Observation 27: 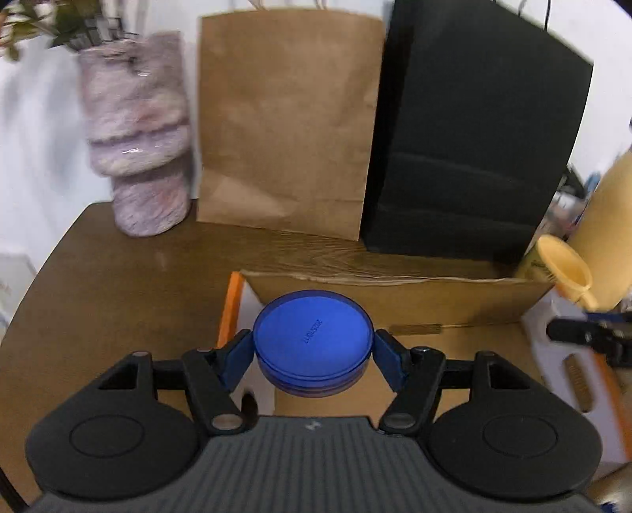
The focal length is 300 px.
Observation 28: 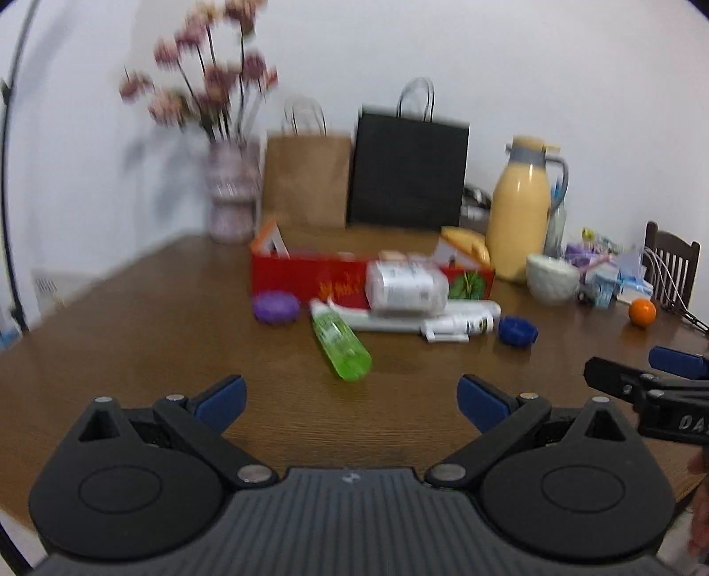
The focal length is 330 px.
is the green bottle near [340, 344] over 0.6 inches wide yes
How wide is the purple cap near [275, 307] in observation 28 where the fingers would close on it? Probably around 2.2 inches.
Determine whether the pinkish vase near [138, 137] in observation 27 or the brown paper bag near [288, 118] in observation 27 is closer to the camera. the pinkish vase
